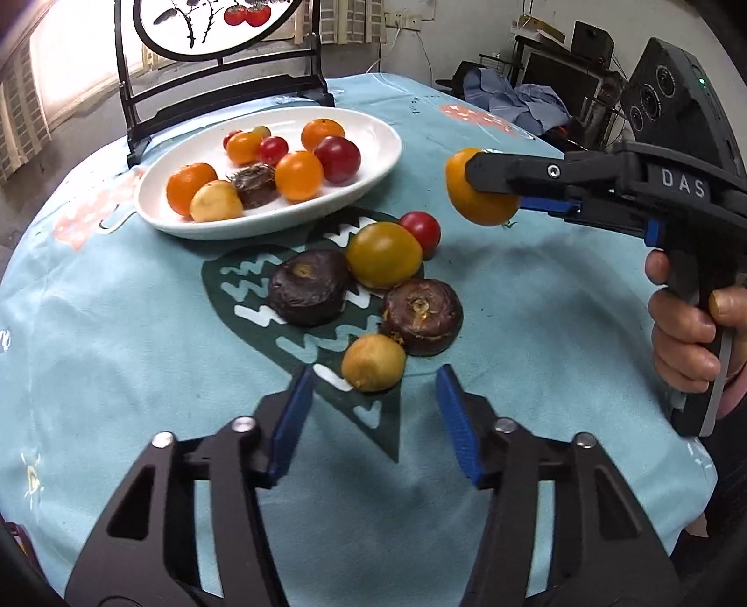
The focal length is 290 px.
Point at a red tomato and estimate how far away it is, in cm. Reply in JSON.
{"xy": [421, 228], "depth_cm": 17.3}
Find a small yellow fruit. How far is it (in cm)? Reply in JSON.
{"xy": [372, 362], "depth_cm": 12.1}
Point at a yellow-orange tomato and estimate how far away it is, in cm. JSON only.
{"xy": [384, 255], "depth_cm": 15.0}
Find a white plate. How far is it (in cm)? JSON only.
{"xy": [374, 126], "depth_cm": 27.0}
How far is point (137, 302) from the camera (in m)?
0.146
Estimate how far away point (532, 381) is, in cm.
13.5
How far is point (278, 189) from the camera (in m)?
0.196
